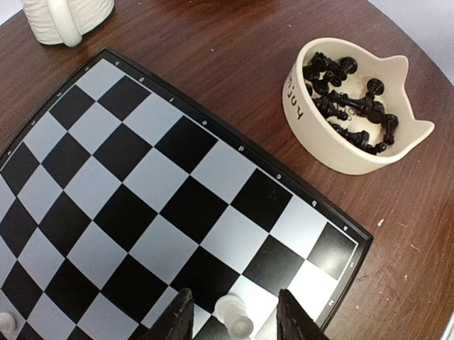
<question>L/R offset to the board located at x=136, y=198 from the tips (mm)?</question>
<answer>Left by 63 millimeters</answer>
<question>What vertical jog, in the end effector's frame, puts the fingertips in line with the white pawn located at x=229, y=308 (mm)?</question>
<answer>Down by 27 millimeters</answer>
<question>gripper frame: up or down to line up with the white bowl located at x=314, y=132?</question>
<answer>Up</answer>
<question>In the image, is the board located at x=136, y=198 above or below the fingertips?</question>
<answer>Above</answer>
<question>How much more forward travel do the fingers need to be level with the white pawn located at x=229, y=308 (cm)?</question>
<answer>Approx. 1.4 centimeters</answer>
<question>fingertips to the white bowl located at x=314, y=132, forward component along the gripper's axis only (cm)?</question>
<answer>Approx. 10.4 centimeters</answer>
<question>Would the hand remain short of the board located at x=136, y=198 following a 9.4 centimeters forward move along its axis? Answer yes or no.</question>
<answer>No</answer>
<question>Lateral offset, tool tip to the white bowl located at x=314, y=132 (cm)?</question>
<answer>Right by 5.8 centimeters</answer>
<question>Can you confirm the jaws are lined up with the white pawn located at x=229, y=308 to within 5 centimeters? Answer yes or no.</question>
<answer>Yes</answer>
